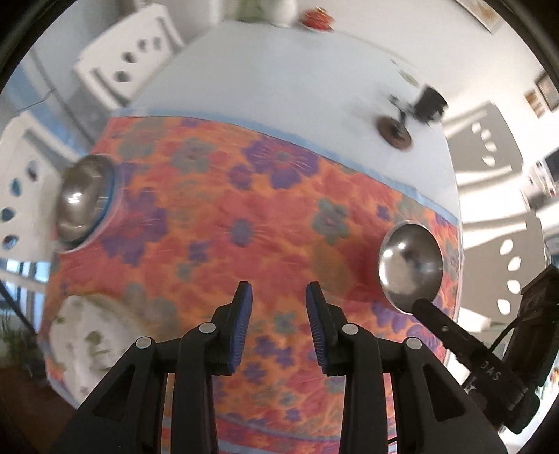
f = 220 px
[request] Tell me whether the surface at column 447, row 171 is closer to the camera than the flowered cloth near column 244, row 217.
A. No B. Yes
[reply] A.
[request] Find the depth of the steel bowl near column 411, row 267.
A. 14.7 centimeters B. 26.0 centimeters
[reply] B.
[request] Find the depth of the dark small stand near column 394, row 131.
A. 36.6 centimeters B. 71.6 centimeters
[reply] A.
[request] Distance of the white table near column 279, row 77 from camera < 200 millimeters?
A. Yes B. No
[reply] B.
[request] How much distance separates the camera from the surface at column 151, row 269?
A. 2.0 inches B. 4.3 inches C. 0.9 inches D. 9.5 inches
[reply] D.
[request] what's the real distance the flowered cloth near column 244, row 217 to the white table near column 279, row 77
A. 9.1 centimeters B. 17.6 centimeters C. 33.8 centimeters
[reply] C.
